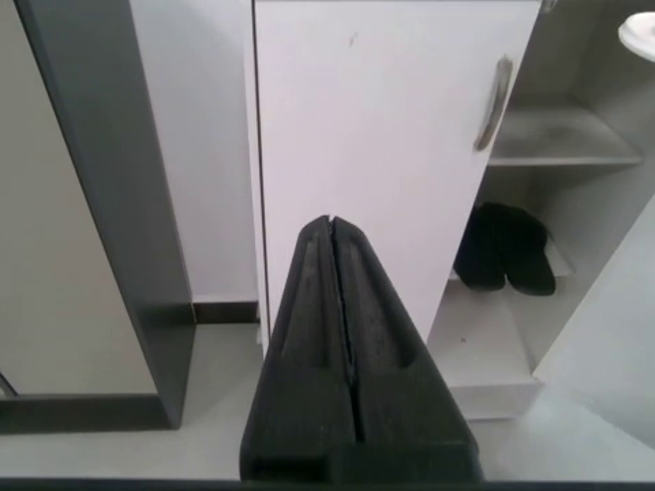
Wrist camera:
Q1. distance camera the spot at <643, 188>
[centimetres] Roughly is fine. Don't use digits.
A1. fifty centimetres

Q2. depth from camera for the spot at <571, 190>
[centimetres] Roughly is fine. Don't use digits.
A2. sixty-three centimetres

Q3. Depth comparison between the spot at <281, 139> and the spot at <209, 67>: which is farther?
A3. the spot at <209, 67>

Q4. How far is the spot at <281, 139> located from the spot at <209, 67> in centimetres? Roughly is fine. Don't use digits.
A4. twenty-six centimetres

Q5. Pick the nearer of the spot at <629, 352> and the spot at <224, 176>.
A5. the spot at <629, 352>

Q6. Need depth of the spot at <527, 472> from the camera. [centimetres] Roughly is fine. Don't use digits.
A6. seventy-three centimetres

